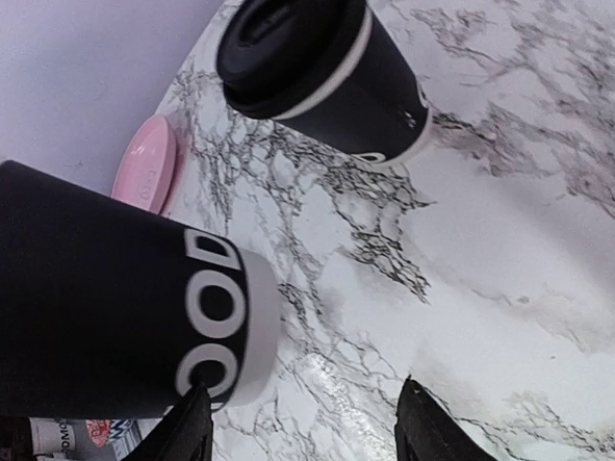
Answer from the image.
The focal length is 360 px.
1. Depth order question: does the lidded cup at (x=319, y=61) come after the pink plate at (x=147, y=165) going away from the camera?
no
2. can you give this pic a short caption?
black cups on a marbled surface by a gripper
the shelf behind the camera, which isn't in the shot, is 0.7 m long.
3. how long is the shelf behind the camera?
0.7 m
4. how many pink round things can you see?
just one
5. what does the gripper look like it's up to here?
it seems to be reaching in among some black cups, maybe to pick one up or move it.
